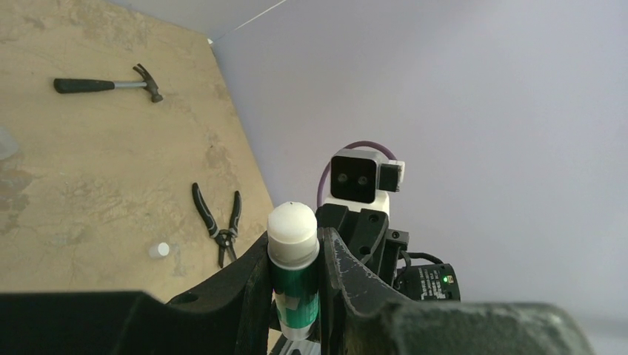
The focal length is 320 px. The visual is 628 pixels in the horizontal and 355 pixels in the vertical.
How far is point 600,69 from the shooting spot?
1.962ft

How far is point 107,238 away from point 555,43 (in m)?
0.836

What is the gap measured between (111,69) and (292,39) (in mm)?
416

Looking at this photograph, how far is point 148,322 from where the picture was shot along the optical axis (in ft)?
0.118

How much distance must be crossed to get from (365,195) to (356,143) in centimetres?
49.3

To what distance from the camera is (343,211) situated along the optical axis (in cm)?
25.0

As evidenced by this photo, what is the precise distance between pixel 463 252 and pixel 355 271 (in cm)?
73.2

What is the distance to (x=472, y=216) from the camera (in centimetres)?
71.8

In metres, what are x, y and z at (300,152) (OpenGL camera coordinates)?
(-0.048, 0.070, -0.814)

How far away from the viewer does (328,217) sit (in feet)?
0.813

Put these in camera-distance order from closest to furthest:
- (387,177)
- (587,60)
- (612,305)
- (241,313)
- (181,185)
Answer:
(241,313) → (387,177) → (181,185) → (587,60) → (612,305)

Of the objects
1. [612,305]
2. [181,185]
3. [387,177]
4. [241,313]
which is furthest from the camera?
[612,305]

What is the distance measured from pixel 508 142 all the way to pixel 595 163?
6.40 inches

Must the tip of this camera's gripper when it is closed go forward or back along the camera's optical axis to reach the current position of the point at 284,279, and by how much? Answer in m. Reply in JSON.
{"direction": "back", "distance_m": 0.033}

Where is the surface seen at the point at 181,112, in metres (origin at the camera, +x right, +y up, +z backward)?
(-0.266, 0.131, -0.614)

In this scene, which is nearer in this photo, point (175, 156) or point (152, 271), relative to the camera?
point (152, 271)

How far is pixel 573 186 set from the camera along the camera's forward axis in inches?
25.46

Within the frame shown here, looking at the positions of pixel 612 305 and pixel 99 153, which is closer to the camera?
pixel 99 153

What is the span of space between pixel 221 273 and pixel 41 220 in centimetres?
38.0

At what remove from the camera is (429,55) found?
68.5 cm

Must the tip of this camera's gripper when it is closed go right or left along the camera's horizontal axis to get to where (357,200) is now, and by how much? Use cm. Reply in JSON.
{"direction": "right", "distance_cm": 4.2}

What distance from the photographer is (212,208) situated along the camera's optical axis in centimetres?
60.9

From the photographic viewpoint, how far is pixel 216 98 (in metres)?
0.736

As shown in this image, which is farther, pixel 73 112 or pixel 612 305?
pixel 612 305

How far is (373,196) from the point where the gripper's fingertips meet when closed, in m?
0.143

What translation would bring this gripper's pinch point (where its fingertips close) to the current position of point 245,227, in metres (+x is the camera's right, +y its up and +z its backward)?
(-0.152, -0.078, -0.544)

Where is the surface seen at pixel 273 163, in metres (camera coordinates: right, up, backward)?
(-0.120, 0.044, -0.841)
